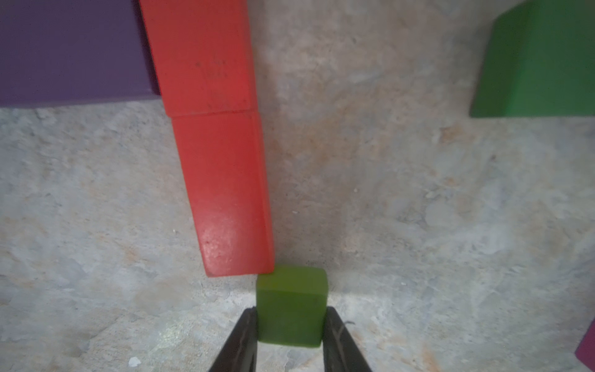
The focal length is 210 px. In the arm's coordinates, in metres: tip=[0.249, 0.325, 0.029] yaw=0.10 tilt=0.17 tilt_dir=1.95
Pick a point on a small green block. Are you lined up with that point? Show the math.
Small green block: pixel (291, 299)
Spot straight below the gripper: (290, 314)
Error right in the image ≈ 0.000 m
Error up in the image ≈ 0.013 m
Image right, in the arm's axes = (cos(yaw), sin(yaw)) = (cos(0.10), sin(0.10)) = (0.995, 0.100)
Image up, in the arm's axes = (-sin(yaw), cos(yaw)) = (-0.100, 0.995)
Move = error right × image right + error up × image up = 0.000 × (0.995, 0.100) + 0.013 × (-0.100, 0.995) = (-0.001, 0.013) m
Goal = tip + move = (0.249, 0.325) + (-0.001, 0.013) = (0.248, 0.338) m
Length of the move = √((-0.001)² + 0.013²) = 0.013 m
Lined up (within 0.02 m)? 0.013 < 0.02, so yes
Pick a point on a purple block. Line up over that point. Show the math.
Purple block: pixel (70, 51)
Spot straight below the gripper: (290, 314)
Error right in the image ≈ -0.069 m
Error up in the image ≈ 0.096 m
Image right, in the arm's axes = (cos(yaw), sin(yaw)) = (cos(0.10), sin(0.10)) = (0.995, 0.100)
Image up, in the arm's axes = (-sin(yaw), cos(yaw)) = (-0.100, 0.995)
Move = error right × image right + error up × image up = -0.069 × (0.995, 0.100) + 0.096 × (-0.100, 0.995) = (-0.078, 0.089) m
Goal = tip + move = (0.249, 0.325) + (-0.078, 0.089) = (0.171, 0.414) m
Length of the move = √((-0.078)² + 0.089²) = 0.118 m
Lined up before the move (within 0.02 m)? 0.118 ≥ 0.02, so no
